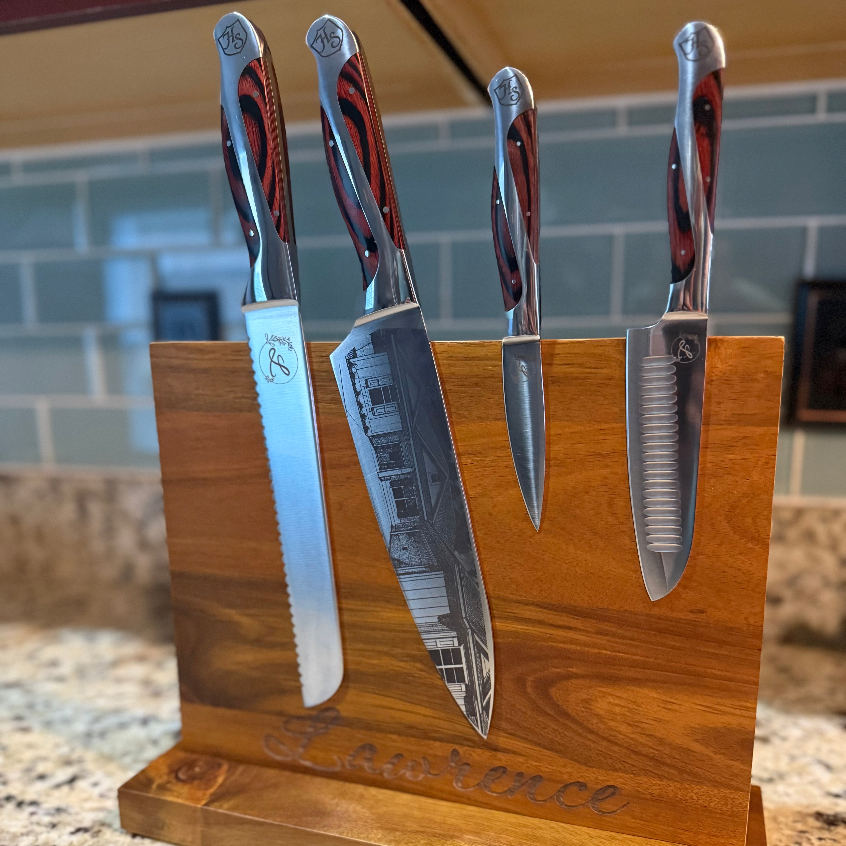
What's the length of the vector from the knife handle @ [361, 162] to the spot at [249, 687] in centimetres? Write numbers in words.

twenty-seven centimetres

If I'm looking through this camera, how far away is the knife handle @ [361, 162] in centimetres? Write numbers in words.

forty-three centimetres

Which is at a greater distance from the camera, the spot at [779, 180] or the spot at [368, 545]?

the spot at [779, 180]

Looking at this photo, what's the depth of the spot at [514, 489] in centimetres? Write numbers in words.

forty-four centimetres

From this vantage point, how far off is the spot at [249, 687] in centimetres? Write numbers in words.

fifty centimetres

